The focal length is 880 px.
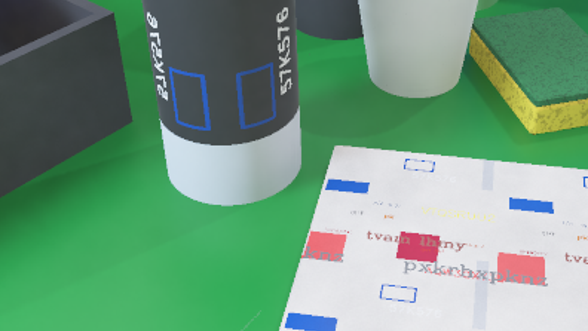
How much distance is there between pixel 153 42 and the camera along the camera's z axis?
0.433m

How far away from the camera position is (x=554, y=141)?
1.666 ft

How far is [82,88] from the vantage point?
0.500 metres

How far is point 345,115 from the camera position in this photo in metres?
0.538

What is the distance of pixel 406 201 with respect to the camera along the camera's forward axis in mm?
454
